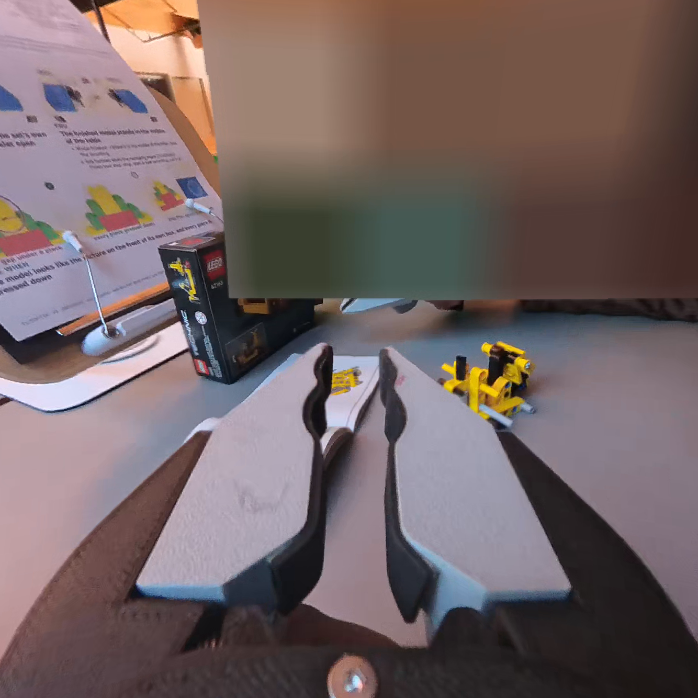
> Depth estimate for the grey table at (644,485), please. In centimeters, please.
21.9 cm
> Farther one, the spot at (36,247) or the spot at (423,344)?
The spot at (423,344)
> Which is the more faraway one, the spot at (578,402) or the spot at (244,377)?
The spot at (244,377)
